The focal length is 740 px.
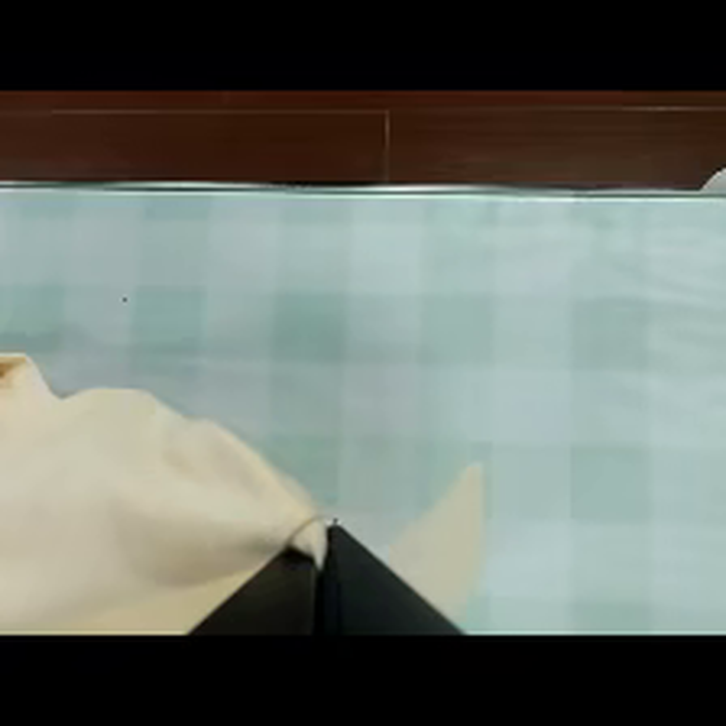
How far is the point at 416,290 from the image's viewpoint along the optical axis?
40.4 centimetres

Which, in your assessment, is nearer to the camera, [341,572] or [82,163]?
[341,572]

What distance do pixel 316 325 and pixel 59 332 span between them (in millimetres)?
143

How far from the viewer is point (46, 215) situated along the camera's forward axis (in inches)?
16.80

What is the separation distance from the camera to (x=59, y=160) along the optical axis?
3.940ft

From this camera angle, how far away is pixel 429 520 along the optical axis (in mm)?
383

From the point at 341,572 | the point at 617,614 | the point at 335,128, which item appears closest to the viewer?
the point at 341,572

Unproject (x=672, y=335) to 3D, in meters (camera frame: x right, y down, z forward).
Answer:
(0.186, -0.036, 0.388)

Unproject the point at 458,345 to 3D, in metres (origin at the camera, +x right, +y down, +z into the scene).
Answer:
(0.077, -0.031, 0.396)

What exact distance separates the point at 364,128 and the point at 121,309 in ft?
2.855

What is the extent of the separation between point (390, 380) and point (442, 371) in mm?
28

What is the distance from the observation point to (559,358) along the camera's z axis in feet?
1.282

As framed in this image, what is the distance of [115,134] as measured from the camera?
1199 mm

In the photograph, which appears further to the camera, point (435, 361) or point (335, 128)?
point (335, 128)

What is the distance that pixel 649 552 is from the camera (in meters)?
0.373

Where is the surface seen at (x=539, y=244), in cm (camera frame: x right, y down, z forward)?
(12.1, -8.6, 40.2)

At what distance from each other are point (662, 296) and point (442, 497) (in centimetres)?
15.8

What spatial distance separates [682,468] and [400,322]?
0.162m

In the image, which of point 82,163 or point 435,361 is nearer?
point 435,361

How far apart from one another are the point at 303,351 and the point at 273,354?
0.016 metres

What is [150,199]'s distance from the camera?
0.424 m

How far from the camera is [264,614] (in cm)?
13.8

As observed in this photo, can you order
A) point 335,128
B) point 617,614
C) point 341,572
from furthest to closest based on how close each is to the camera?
point 335,128
point 617,614
point 341,572
